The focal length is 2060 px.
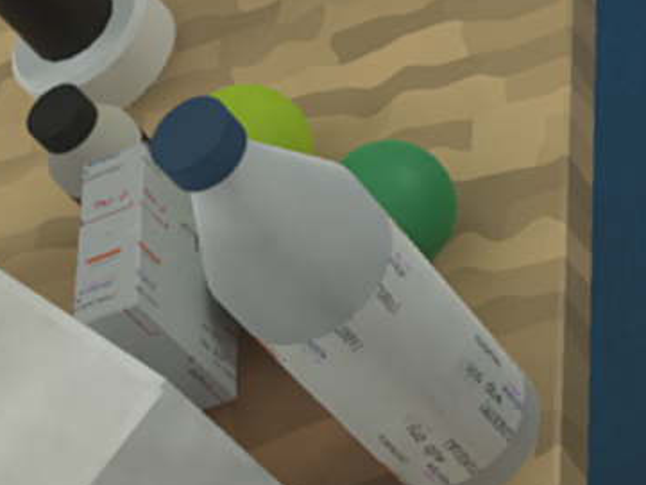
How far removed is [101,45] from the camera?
1021 mm

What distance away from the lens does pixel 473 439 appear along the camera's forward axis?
2.538 ft

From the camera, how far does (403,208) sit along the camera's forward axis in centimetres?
83.9

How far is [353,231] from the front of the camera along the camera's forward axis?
70.0 cm

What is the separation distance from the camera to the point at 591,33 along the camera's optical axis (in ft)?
3.079

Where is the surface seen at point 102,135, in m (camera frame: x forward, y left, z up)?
(0.917, 0.098, 0.048)

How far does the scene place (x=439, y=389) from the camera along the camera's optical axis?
2.463 feet

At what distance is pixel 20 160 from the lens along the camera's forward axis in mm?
1060

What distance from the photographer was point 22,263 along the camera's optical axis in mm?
1014

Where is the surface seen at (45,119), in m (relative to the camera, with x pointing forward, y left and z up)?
(0.915, 0.124, 0.055)

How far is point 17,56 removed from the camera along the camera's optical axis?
1051 mm
